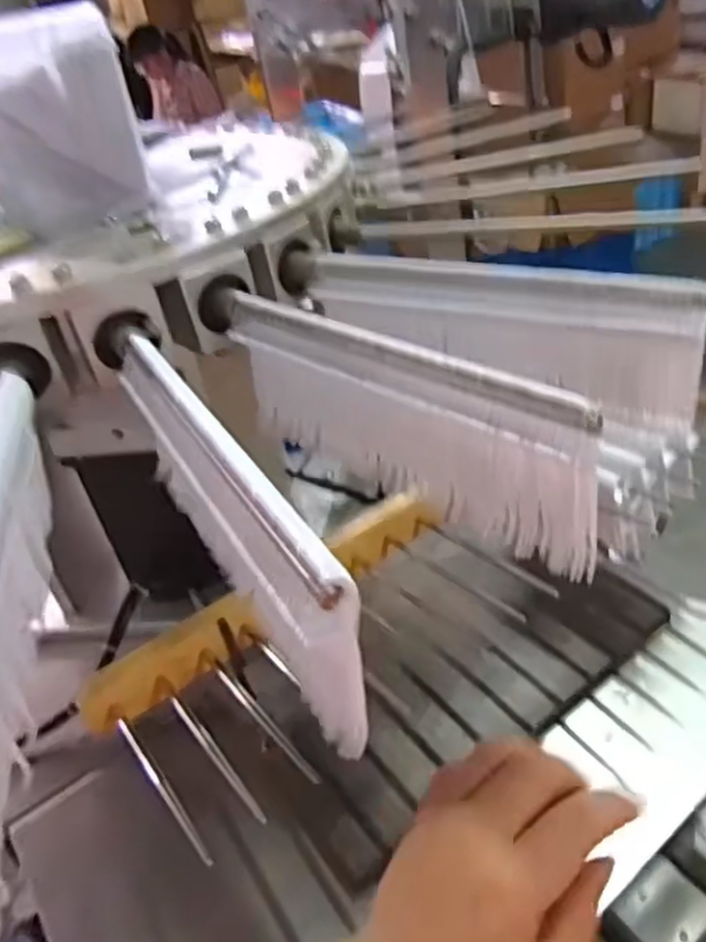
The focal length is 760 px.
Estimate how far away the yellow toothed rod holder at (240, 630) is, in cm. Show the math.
Edge pixels: (79, 717), (433, 507)
Actual span ≈ 26.3 cm
Span in pixels = √((433 - 79)² + (717 - 507)²) = 412 px
Distance = focal length · actual span / span in pixels = 760 · 26.3 / 412 = 48.5 cm
